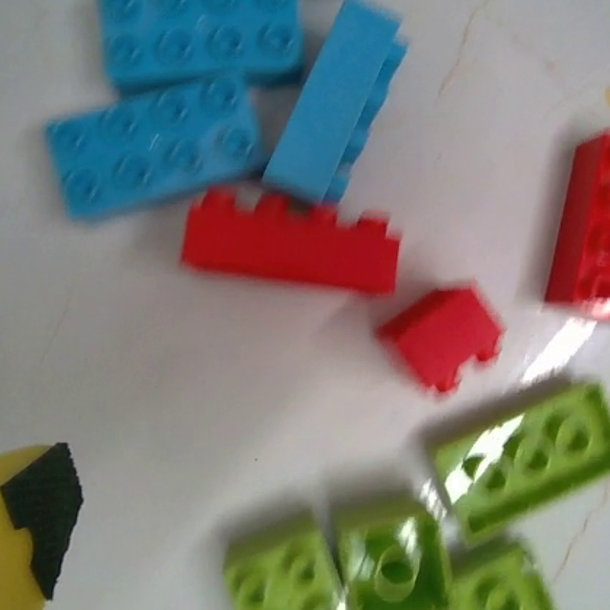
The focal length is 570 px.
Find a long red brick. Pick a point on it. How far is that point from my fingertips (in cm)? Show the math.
Where the fingertips would meet: pixel (343, 472), depth ~ 9.4 cm
Long red brick: pixel (291, 243), depth ~ 16.8 cm
Forward = object depth - fingertip depth = 16.8 - 9.4 = 7.4 cm
Right of the fingertips ~ -1.4 cm
Down from the fingertips ~ -4.0 cm
Straight-line distance = sqrt(forward**2 + right**2 + down**2) = sqrt(7.4**2 + (-1.4)**2 + (-4.0)**2) = 8.5 cm
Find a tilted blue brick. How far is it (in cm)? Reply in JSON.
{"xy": [334, 102], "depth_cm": 17.3}
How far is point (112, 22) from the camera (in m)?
0.179
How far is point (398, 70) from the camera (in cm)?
20.8
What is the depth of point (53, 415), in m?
0.185
